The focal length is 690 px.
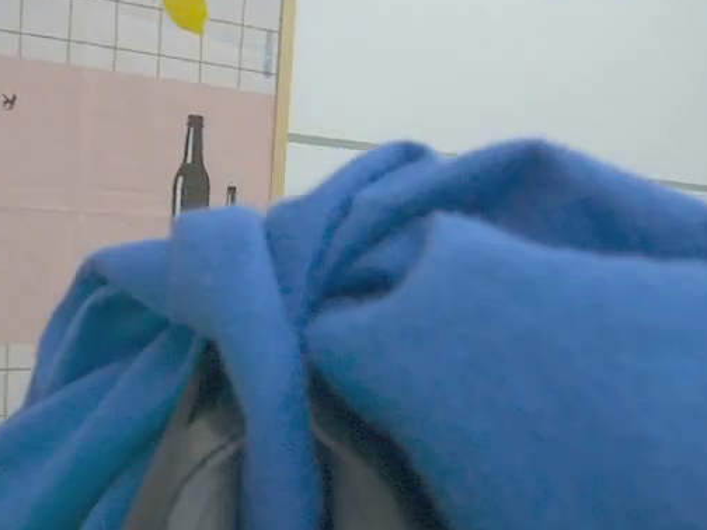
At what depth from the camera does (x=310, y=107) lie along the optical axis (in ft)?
3.381

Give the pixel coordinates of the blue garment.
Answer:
[550, 424]

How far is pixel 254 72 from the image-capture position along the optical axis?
0.761 meters

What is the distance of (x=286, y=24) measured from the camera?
0.762 m

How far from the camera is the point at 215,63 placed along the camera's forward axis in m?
0.736

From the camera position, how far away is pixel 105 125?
680mm

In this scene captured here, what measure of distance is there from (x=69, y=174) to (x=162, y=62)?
0.152m

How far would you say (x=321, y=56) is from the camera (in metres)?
1.028

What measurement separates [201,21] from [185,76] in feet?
0.197

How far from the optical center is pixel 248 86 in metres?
0.760

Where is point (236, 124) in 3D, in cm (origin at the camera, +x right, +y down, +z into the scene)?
(-12.9, -15.6, 75.6)

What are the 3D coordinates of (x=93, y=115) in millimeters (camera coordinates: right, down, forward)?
(-261, -152, 673)

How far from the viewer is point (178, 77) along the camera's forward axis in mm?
716
